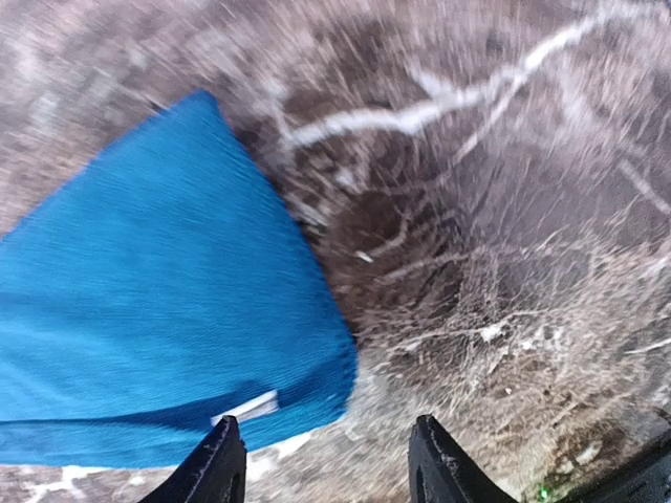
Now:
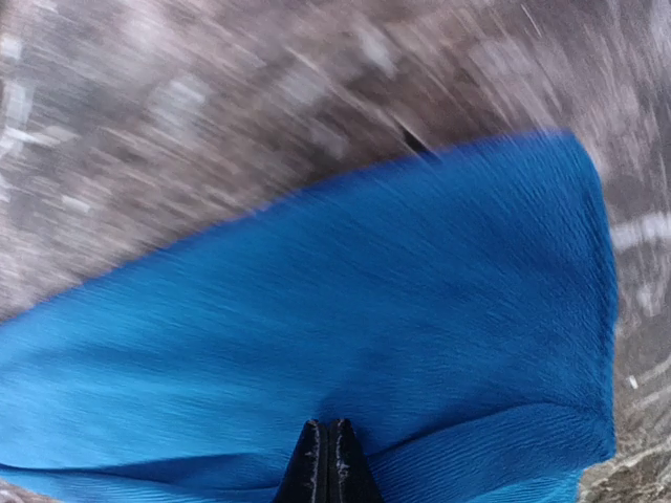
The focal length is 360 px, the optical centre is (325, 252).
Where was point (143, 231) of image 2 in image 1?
[27, 192]
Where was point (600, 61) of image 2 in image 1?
[279, 20]
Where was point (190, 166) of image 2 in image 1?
[50, 146]
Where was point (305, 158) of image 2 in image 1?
[103, 129]
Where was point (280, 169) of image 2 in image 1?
[92, 138]
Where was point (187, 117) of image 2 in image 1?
[47, 117]
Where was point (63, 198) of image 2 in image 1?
out of view
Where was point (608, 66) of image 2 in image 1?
[286, 21]
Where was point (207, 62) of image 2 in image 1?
[57, 82]
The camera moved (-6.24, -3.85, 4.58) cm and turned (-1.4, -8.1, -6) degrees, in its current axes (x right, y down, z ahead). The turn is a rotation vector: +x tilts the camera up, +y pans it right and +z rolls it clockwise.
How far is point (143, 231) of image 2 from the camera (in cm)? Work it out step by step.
Match in image 1: (27, 192)
Lens distortion: too large to triangulate
Depth: about 10.0 cm
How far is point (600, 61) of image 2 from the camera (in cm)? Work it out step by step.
Match in image 1: (279, 20)
Lens distortion: too large to triangulate
Depth: about 6.4 cm
